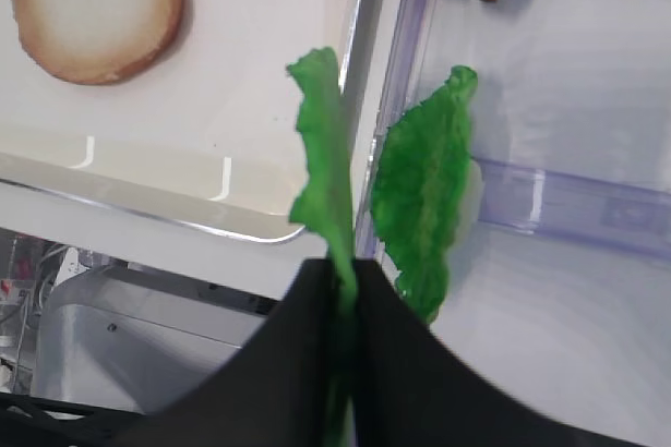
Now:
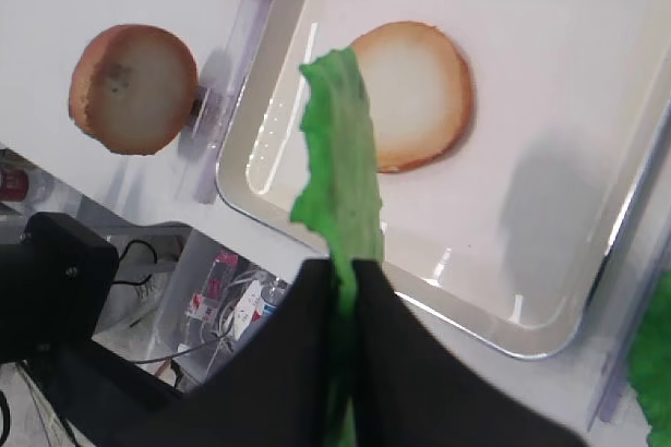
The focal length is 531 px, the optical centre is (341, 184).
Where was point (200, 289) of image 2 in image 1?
[6, 273]
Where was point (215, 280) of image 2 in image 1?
[23, 259]
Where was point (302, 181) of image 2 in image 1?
[18, 112]
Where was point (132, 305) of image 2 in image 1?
out of view
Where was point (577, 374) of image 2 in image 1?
hidden
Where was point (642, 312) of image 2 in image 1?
[378, 170]
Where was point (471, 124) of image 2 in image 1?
[190, 11]
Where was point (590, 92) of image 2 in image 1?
out of view
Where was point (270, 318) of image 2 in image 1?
on the gripper
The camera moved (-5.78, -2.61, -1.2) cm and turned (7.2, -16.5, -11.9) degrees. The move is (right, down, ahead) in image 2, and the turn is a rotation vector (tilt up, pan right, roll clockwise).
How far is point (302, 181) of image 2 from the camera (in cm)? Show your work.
Same point in image 1: (18, 112)
Lens distortion: small
Corrected for the turn = (18, 112) rotated by (-7.2, 16.5, 11.9) degrees = (215, 141)
Shift in x = 215 − 302 = -87 px
Pixels from centre = 215 − 341 = -126 px
Depth = (focal length × move right − pixels from centre × move ahead) ÷ shift = (531 × (-5.78) − (-126) × (-1.2)) ÷ (-87) = (-3069.18 − 151.2) ÷ (-87) = -3220.38 ÷ (-87) = 37.0 cm
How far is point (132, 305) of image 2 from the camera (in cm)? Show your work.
Same point in image 1: out of view, so can't triangulate
Depth ≈ 152.1 cm
